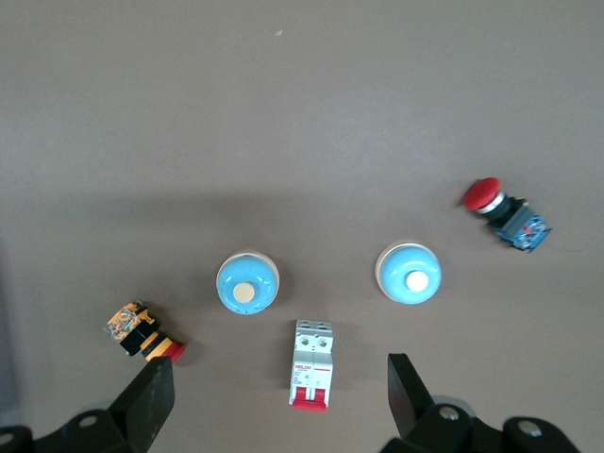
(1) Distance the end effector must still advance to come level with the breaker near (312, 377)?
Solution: 16.0 cm
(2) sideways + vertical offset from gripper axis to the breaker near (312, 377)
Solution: Right 2.0 cm, down 9.6 cm
